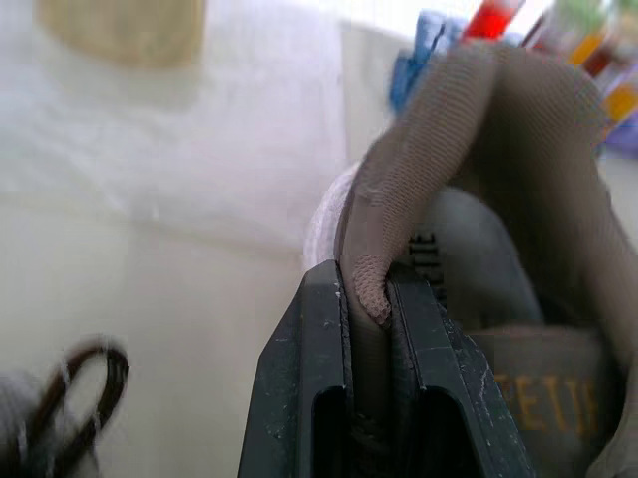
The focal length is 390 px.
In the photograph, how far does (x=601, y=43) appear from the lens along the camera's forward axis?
0.294 meters

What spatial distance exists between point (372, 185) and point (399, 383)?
0.038 meters

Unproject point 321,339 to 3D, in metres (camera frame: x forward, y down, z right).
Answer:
(0.064, 0.017, 0.000)

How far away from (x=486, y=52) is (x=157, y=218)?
0.508 feet

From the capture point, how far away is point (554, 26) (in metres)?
0.263

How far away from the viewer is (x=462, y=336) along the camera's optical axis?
66mm

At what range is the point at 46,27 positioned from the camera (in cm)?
22.4

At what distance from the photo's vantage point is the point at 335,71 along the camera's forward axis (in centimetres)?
31.0

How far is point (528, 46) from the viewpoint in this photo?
0.909ft

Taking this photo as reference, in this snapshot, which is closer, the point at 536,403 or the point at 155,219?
the point at 536,403

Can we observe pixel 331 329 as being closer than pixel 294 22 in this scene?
Yes

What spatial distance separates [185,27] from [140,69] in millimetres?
41

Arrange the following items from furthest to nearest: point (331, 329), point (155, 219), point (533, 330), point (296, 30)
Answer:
point (296, 30) → point (155, 219) → point (533, 330) → point (331, 329)

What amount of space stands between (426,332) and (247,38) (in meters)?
0.291

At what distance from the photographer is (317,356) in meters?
0.061

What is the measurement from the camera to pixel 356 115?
286 millimetres

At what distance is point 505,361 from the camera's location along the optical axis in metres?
0.085

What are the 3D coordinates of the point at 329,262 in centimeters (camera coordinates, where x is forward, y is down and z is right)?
(8.5, 0.5, 0.2)

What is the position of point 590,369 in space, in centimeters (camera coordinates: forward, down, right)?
(8.7, 3.0, 6.1)

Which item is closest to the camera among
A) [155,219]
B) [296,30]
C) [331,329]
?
[331,329]

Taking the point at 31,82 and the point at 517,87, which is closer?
the point at 517,87

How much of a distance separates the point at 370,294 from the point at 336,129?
21.1 cm

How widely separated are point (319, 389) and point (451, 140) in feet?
0.170
